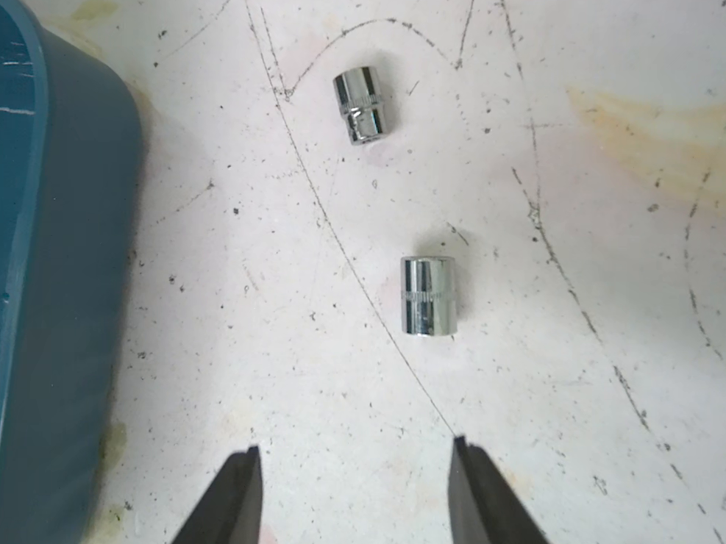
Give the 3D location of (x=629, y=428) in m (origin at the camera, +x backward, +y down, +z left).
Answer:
(-0.180, 0.048, -0.091)

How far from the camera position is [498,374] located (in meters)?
0.191

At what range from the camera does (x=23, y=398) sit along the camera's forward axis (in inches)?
6.69

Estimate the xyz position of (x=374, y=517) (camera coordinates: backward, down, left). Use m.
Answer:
(-0.206, 0.086, -0.004)

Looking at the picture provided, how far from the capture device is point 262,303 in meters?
0.213

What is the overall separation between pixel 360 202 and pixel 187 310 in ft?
0.297

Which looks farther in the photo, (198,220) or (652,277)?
(198,220)

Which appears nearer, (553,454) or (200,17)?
(553,454)

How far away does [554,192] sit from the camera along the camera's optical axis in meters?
0.181

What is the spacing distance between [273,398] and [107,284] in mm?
83

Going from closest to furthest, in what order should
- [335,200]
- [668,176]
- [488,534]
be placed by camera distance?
1. [488,534]
2. [668,176]
3. [335,200]

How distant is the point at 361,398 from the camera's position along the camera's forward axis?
8.04 inches

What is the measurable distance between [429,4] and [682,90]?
0.313ft

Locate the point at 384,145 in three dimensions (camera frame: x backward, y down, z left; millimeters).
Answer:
(-196, -49, -8)

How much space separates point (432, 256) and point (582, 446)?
0.261 ft

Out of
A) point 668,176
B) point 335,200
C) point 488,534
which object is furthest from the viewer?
point 335,200

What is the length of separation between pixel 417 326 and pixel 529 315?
42 mm

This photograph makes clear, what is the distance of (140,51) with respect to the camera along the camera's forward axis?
222mm

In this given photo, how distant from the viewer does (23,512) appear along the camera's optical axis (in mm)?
183

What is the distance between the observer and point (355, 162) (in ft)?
0.653

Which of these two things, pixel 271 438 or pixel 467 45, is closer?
pixel 467 45

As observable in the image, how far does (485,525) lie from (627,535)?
0.134m

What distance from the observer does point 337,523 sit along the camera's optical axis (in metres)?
0.209
